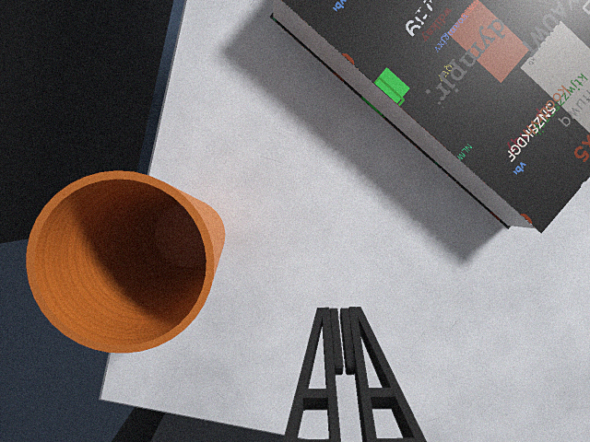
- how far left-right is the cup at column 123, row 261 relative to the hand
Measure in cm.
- Left: 10.3cm.
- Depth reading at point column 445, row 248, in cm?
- 26.6cm.
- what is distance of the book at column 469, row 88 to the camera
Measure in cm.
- 22.6cm.
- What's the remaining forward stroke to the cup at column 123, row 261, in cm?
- 7.3cm.
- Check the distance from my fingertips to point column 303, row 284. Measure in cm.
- 15.1cm.
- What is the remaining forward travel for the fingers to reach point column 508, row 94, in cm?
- 15.3cm.
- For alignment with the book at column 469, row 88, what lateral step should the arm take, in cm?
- Right: 8.9cm.
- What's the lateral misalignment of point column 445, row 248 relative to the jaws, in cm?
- Right: 9.1cm.
